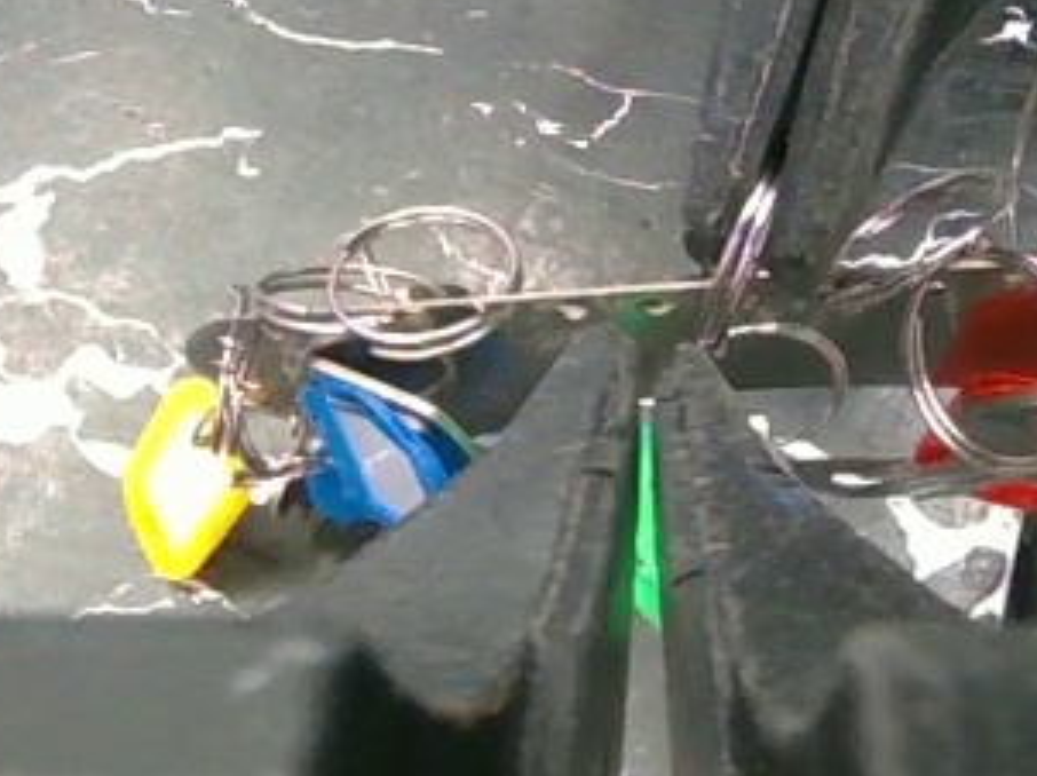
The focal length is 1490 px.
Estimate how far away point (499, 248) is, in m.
0.277
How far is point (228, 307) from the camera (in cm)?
27.1
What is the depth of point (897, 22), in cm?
13.0
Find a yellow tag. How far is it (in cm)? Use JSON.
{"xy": [180, 475], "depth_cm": 24.5}
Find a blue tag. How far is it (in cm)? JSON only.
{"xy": [393, 448], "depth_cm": 18.1}
